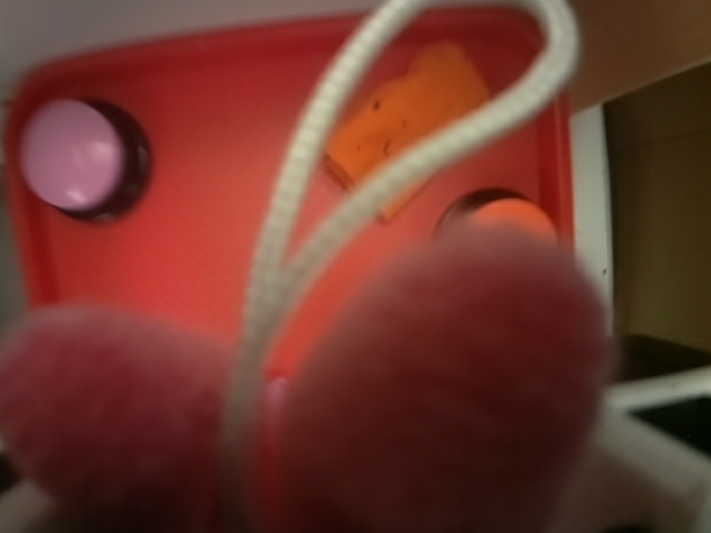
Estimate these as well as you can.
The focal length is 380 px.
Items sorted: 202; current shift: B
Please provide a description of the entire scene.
A red tray holds a round item with a pinkish-purple top, a piece of orange material, and a round item with an orange top. Blurred, fuzzy pink shapes and a pale looped cord appear in front of the tray. Part of a brown surface and some white objects are visible on the right.
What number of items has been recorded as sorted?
202 items
For the log: distance between the spot at pixel [404, 27] and the spot at pixel [369, 139]? Answer in centimeters.
Roughly 9.3 cm.
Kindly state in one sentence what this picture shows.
The picture shows a close, blurry view of fuzzy pink shapes and a pale cord in front of a red tray with a few colourful items on it.
How far apart, point to point, are the spot at pixel [67, 244] and the tray at pixel [221, 216]? Answer in centimeters.
Roughly 11.4 cm.
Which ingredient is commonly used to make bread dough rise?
Yeast
distance camera the spot at pixel [216, 120]
Answer in centimeters.
Roughly 25.2 cm.
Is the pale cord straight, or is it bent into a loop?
The cord is bent into a loop.
